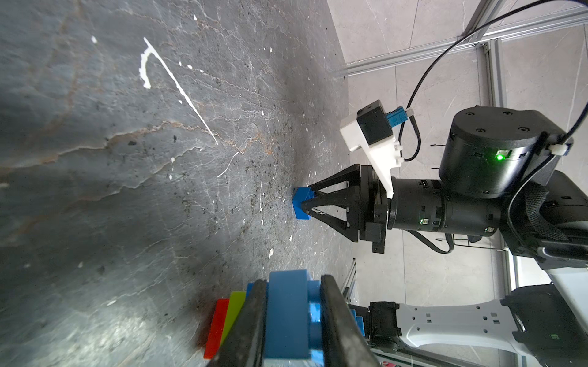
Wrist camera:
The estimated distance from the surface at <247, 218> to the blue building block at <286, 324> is 0.112 m.
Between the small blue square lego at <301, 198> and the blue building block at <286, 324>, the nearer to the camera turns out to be the blue building block.
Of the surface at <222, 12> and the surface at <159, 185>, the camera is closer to the surface at <159, 185>.
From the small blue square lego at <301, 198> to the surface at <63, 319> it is 0.221 m.
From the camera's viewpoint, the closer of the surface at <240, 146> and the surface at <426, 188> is the surface at <240, 146>.
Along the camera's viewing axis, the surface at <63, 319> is 0.079 m out.
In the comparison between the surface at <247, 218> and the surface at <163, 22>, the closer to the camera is the surface at <163, 22>.
